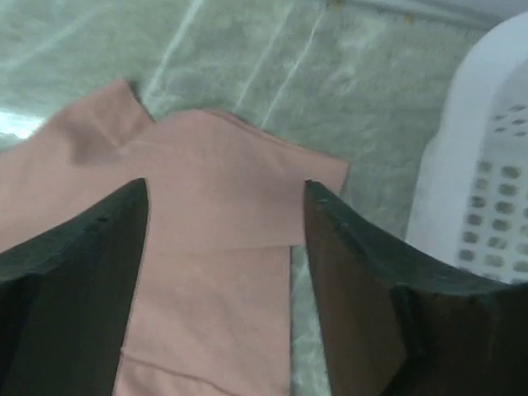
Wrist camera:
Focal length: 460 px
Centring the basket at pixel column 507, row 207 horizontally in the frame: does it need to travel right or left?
Left.
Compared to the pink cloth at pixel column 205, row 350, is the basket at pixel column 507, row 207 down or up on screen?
Up.
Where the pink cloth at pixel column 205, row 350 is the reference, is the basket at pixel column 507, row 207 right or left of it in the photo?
Right.
